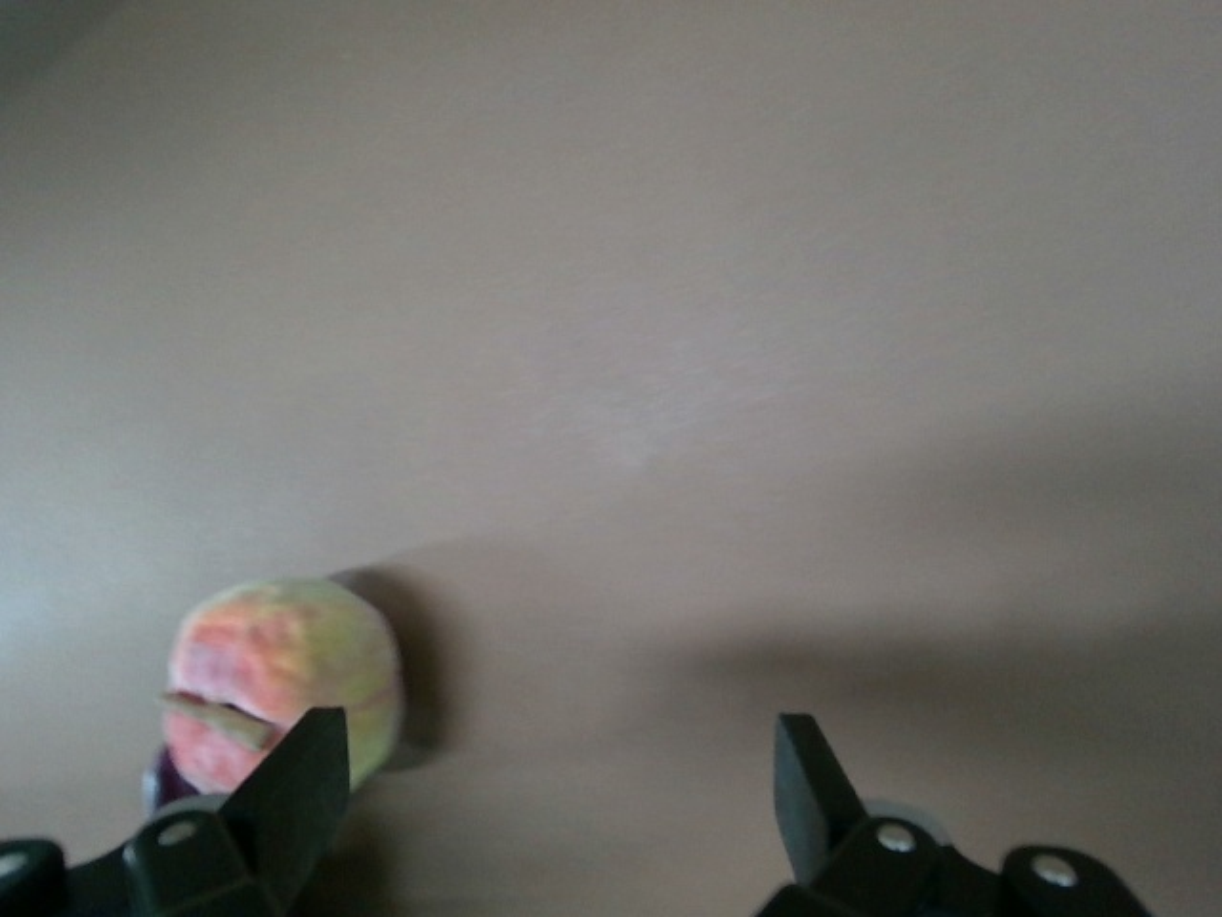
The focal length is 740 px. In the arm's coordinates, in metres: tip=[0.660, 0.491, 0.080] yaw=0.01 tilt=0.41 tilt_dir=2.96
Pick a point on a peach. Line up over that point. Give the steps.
Peach: at (289, 669)
Where the gripper would land: (679, 636)
Offset right in the picture ~ -0.104 m
Offset up in the picture ~ -0.005 m
Picture right, in the arm's axes = (cos(yaw), sin(yaw)) = (cos(0.01), sin(0.01)) = (1.000, 0.010)
Picture up, in the arm's axes = (-sin(yaw), cos(yaw)) = (-0.010, 1.000)
Move = offset right * picture right + offset up * picture up = -0.104 * (1.000, 0.010) + (-0.005) * (-0.010, 1.000) = (-0.104, -0.006) m
New position = tip + move = (0.660, 0.491) + (-0.104, -0.006) = (0.556, 0.485) m
Length of the move = sqrt((-0.104)**2 + (-0.006)**2) = 0.104 m
Lined up to begin with (within 0.02 m)? 0.104 >= 0.02, so no
